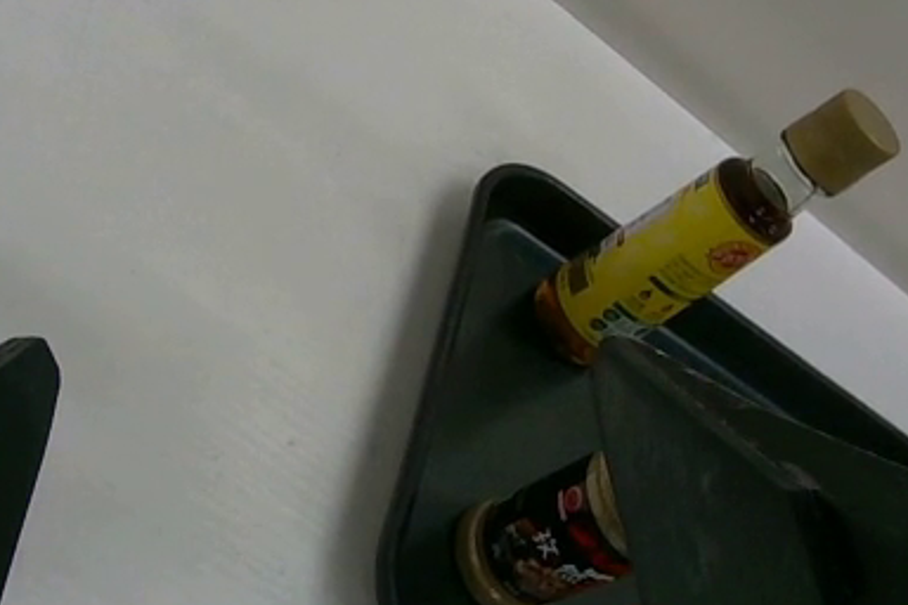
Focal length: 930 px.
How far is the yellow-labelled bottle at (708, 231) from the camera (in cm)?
34.6
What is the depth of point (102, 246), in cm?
30.5
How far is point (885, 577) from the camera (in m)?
0.068
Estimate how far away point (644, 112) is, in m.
0.556
